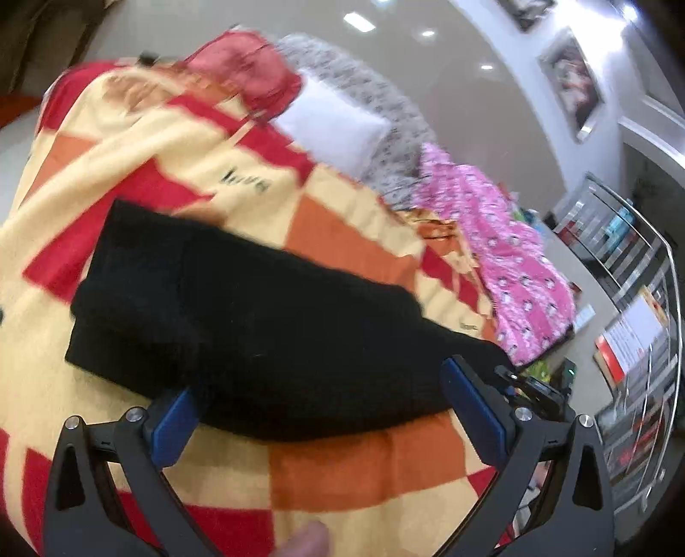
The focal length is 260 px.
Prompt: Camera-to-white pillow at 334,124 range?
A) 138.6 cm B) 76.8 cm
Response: B

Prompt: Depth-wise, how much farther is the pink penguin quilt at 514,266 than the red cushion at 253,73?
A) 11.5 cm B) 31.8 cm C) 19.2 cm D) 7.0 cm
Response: B

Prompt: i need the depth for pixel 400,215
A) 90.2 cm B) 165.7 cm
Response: A

